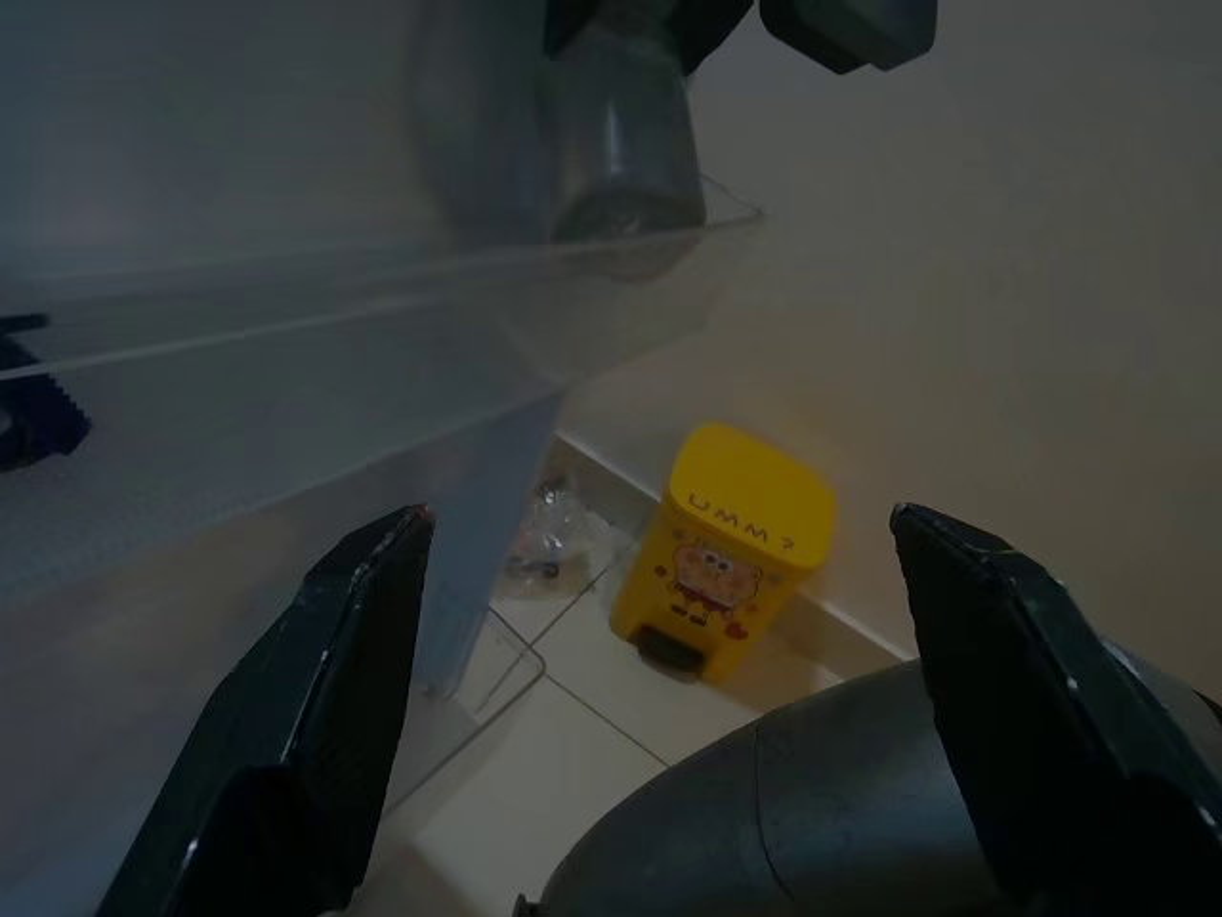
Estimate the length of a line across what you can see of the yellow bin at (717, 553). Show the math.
Actual span ≈ 20.3 cm
Endpoints: (651, 525), (798, 588)
Span in the image = √((798 − 651)² + (588 − 525)²) = 160 px
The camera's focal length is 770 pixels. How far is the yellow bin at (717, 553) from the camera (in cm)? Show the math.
Depth = focal length × actual span / span in the image = 770 × 20.3 / 160 = 97.7 cm
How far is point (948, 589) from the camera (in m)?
0.096
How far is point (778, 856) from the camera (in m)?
0.274
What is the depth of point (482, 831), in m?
0.827
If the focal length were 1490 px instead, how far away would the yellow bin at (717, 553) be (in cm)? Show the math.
Depth = focal length × actual span / span in the image = 1490 × 20.3 / 160 = 189.0 cm
